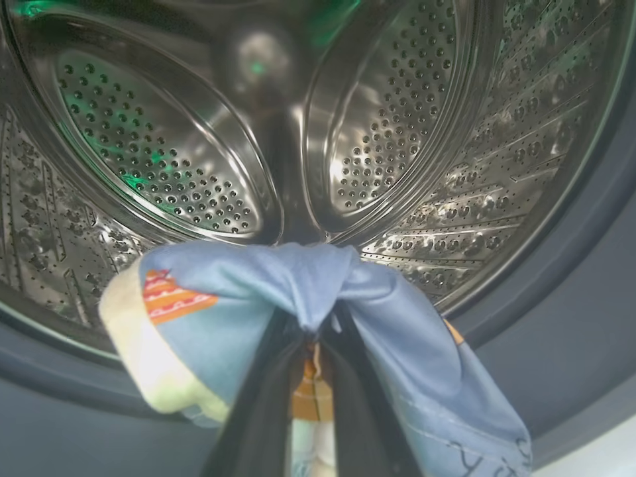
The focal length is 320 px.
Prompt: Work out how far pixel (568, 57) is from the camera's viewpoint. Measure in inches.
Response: Close to 10.8 in.

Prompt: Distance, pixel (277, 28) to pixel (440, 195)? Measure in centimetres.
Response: That's roughly 27.3 cm.

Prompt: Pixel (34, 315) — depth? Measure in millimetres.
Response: Maybe 163 mm.

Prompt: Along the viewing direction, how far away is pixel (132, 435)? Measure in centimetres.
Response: Approximately 14.5 cm.

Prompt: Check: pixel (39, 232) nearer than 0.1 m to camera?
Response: No.

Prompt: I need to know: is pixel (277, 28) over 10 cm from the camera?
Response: Yes.

